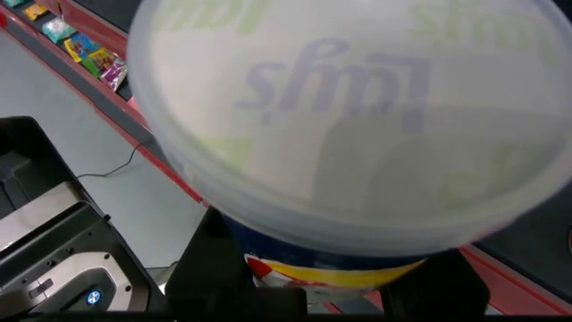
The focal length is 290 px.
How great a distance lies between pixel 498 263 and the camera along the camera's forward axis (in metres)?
0.22

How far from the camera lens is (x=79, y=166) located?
57.65 inches

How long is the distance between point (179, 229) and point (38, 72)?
1.40 m

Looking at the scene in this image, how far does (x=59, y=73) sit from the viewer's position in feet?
5.31

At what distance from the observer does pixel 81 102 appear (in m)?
1.63

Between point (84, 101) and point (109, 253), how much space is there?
1.56 m

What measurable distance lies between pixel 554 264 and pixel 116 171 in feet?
5.14

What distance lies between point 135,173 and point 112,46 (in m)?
1.08

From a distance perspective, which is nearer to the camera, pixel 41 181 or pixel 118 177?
pixel 41 181

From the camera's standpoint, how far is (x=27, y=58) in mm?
1801

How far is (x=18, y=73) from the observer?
1.76 meters

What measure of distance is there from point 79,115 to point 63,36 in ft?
2.00

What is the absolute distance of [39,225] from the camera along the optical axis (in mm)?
424

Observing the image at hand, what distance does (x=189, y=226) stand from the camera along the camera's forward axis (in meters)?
1.23

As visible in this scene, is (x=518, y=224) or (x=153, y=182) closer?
(x=518, y=224)

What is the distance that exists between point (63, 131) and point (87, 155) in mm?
235

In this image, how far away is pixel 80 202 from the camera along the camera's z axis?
45.2 centimetres

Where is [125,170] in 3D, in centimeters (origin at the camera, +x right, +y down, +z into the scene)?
(-76.3, 4.0, 141.3)

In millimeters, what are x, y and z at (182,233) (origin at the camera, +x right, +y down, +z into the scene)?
(-420, 294, 1219)

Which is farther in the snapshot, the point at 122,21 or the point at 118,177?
the point at 118,177

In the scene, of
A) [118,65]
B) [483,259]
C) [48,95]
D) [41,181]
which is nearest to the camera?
[483,259]

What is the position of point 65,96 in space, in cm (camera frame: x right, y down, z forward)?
(-124.0, -37.5, 166.4)

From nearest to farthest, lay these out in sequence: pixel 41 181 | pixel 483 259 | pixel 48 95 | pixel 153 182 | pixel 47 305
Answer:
pixel 483 259 < pixel 47 305 < pixel 41 181 < pixel 153 182 < pixel 48 95
